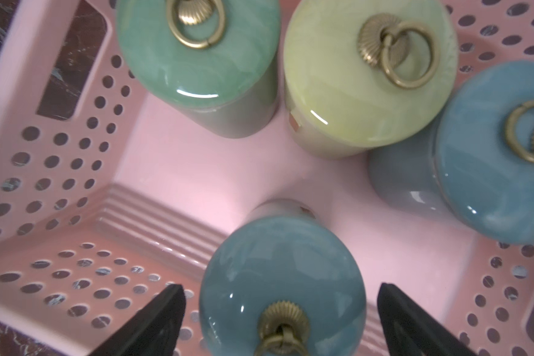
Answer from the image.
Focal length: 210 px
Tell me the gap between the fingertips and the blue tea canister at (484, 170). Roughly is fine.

About 10 cm

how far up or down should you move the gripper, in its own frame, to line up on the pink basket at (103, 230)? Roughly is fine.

Down 3 cm

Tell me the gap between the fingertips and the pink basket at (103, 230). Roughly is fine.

About 18 cm

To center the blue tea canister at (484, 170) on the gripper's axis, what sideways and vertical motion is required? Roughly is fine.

Right 9 cm, then up 5 cm

